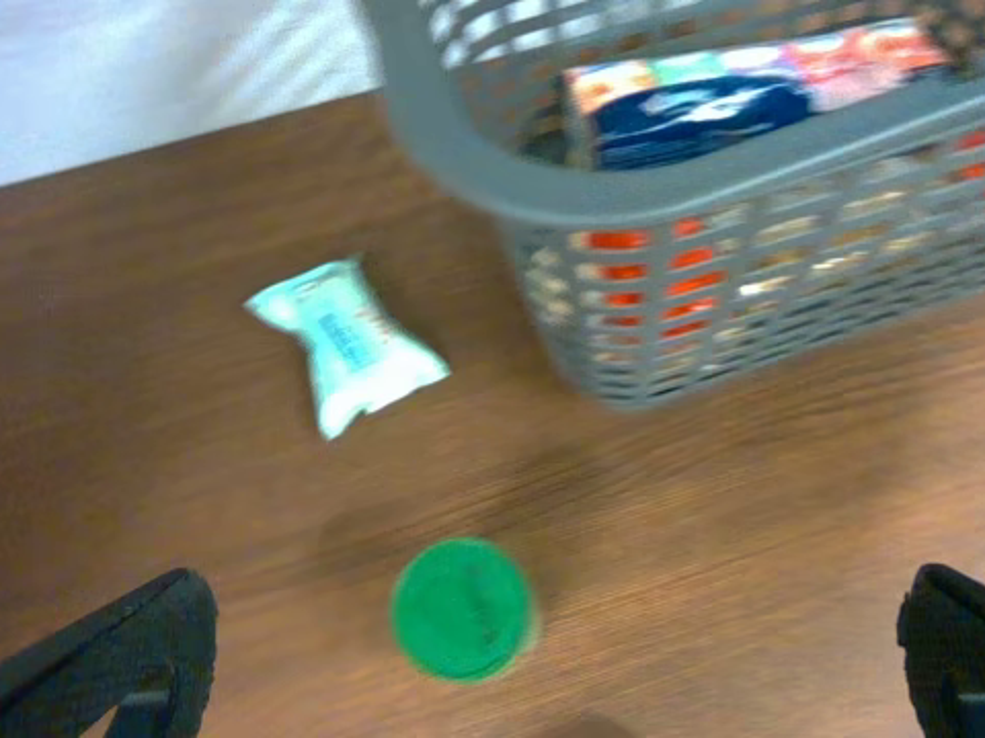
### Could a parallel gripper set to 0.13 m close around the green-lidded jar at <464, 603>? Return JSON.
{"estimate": true}

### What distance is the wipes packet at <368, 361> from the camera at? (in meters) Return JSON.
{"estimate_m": 0.445}

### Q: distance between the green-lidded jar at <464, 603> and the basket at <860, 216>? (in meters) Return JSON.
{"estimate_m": 0.248}

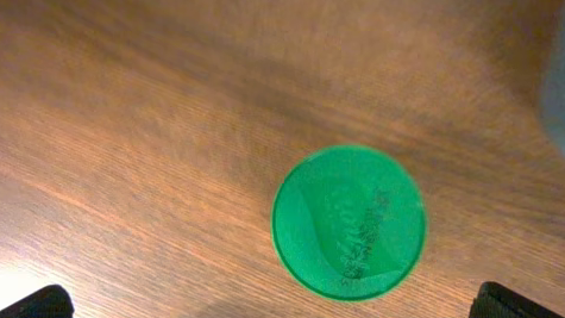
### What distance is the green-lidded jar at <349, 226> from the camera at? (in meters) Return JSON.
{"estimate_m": 0.160}

